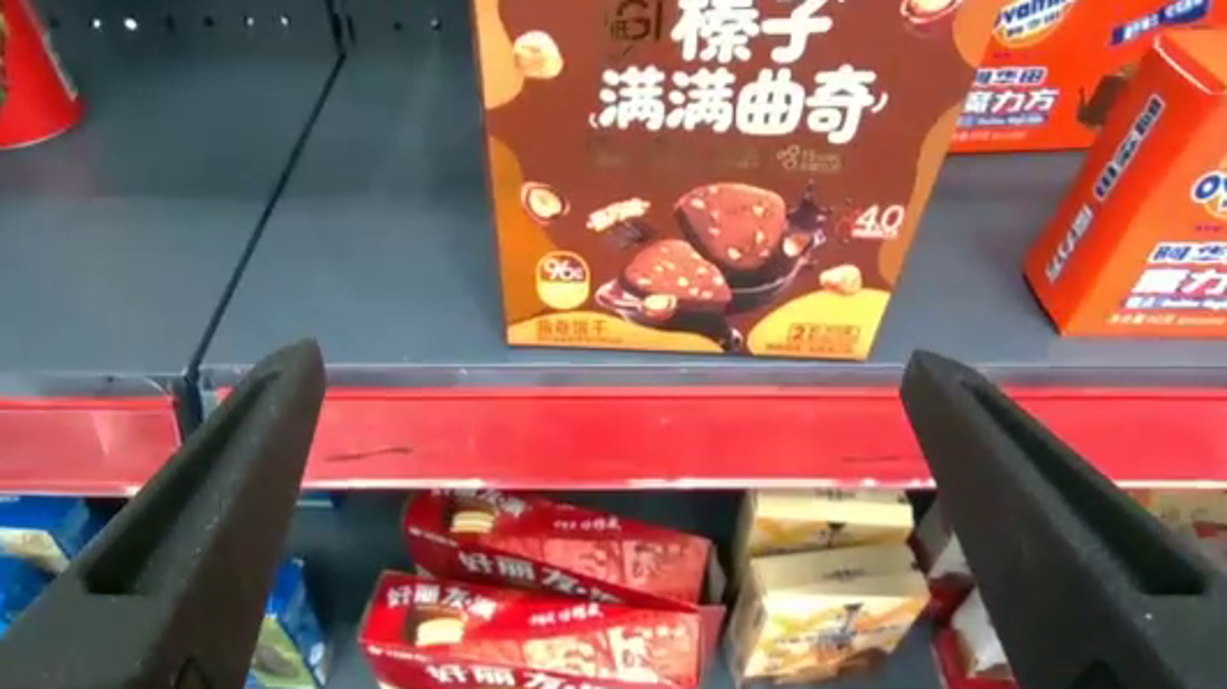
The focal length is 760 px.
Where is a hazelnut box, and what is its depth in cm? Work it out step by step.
Location: (566, 664)
Edge pixels: (360, 637), (696, 682)
Size in pixels = sqrt((696 - 360)^2 + (682 - 637)^2) = 339 px
True size: about 23.5 cm
Depth = focal length * true size / size in pixels = 760 * 23.5 / 339 = 52.7 cm
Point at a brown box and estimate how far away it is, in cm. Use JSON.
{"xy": [829, 609], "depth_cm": 52.8}
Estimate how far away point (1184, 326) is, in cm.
27.8
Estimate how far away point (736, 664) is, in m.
0.593
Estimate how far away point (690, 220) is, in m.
0.237
